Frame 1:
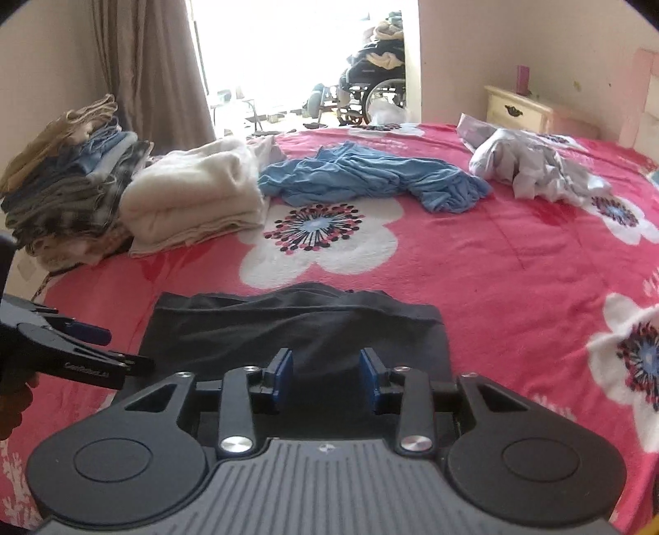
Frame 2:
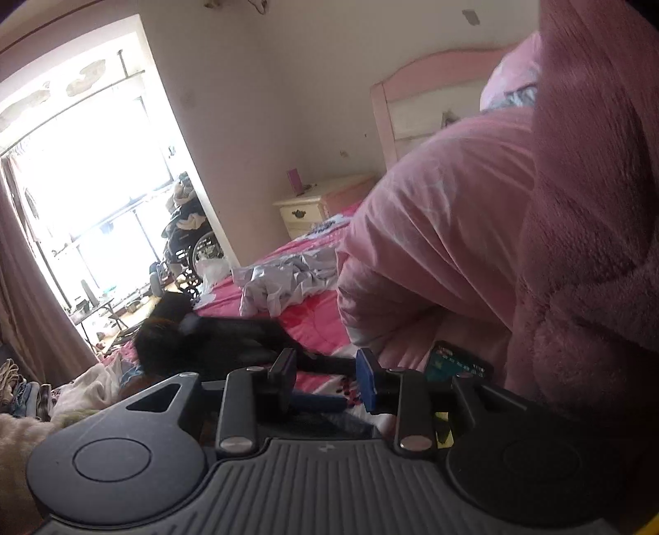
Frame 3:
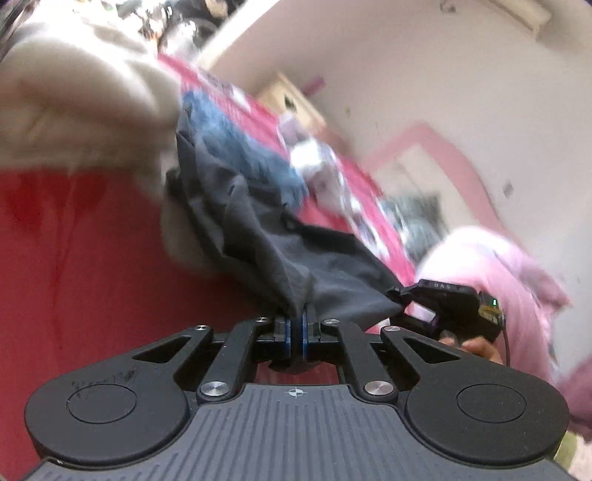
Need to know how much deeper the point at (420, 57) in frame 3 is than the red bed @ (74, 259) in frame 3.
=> 1203 mm farther.
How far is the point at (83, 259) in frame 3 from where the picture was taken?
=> Somewhere near 157 mm.
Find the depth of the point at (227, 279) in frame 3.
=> Its depth is about 269 mm.
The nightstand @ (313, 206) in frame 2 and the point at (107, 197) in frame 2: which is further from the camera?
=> I'd go with the point at (107, 197) in frame 2.
